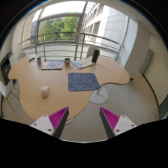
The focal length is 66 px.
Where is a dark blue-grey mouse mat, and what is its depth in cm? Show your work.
Location: (82, 81)
Edge pixels: (68, 82), (97, 82)
Apparent size = 97 − 68 = 29 px
Real size ≈ 29.6 cm
Distance = focal length × real size / apparent size = 66 × 29.6 / 29 = 67.4 cm
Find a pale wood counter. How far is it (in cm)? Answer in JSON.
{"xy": [45, 105], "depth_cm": 40.8}
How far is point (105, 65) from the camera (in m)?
0.992
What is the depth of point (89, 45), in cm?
187.6
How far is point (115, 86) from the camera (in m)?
1.804
